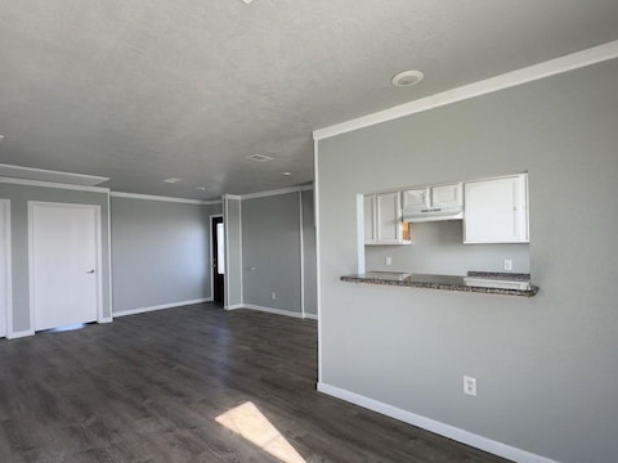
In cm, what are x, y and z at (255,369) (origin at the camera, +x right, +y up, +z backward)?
(-62, -157, -379)

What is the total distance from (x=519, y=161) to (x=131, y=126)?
3028 millimetres

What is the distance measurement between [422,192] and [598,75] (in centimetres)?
262

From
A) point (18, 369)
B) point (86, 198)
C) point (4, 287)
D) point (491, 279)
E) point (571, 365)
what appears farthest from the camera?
point (86, 198)

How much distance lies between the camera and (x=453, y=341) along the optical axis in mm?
2457

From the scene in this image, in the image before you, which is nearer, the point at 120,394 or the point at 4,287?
the point at 120,394

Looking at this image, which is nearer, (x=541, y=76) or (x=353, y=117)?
(x=541, y=76)

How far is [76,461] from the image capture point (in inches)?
83.7

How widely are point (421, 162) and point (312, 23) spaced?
135 cm

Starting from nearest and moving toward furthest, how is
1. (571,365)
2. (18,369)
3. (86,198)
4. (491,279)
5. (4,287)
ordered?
1. (571,365)
2. (491,279)
3. (18,369)
4. (4,287)
5. (86,198)

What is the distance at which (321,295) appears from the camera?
3.27 m

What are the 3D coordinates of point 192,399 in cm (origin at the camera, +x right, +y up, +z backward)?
(-109, -156, -305)

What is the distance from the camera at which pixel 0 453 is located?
2195mm

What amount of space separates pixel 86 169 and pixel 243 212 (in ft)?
10.8

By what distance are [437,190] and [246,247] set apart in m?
4.25

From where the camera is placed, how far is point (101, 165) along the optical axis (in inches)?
172

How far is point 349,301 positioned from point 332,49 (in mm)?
1975

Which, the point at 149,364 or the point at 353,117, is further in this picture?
the point at 149,364

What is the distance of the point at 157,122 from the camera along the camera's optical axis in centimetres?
292

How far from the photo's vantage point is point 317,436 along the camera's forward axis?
246 centimetres

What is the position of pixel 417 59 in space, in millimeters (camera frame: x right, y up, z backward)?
(628, 1002, -2088)

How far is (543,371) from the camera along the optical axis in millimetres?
2129

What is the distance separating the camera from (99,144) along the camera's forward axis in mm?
3484
